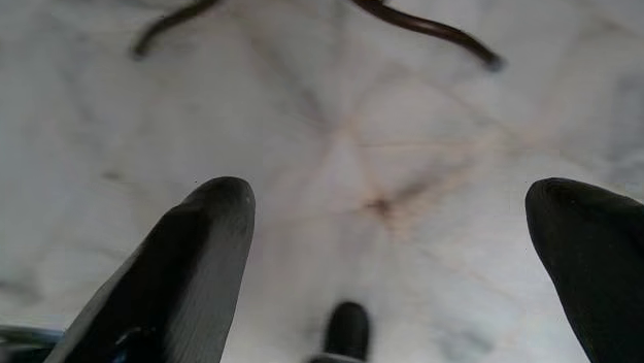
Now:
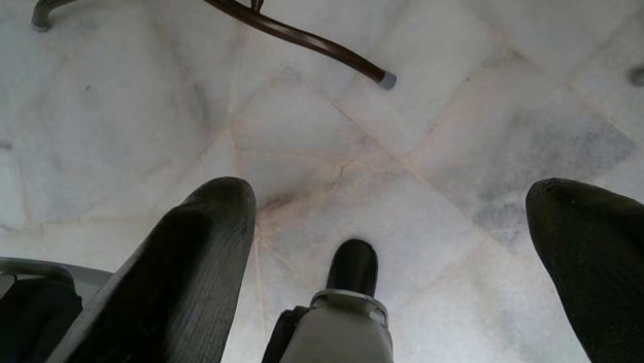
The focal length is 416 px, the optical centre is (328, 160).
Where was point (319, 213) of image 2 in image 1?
[454, 197]
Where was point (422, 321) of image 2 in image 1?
hidden
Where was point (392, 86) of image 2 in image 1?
[499, 67]
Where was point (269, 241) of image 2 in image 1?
[407, 233]
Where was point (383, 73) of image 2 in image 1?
[490, 54]
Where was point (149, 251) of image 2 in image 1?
on the gripper
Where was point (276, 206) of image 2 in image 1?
[408, 197]
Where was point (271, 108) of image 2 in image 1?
[385, 103]
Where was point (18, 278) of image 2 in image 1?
moved
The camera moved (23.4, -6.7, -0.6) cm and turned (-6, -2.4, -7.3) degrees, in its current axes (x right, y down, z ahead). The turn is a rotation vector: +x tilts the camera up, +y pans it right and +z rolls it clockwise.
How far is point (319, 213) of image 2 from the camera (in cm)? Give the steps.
Same point in image 1: (454, 197)
Lens distortion: small
Without the rotation = (454, 197) rotated by (6, 2.4, 7.3) degrees = (469, 171)
Shift in x = 469 - 319 = 150 px
Pixels from centre = 469 - 328 = 141 px
Depth = (focal length × move right - pixels from centre × move ahead) / shift = (416 × 23.4 - 141 × (-0.6)) / 150 = (9734.4 - (-84.6)) / 150 = 9819 / 150 = 65.5 cm
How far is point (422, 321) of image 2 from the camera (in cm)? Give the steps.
Same point in image 1: hidden, so can't triangulate
Depth ≈ 62.4 cm
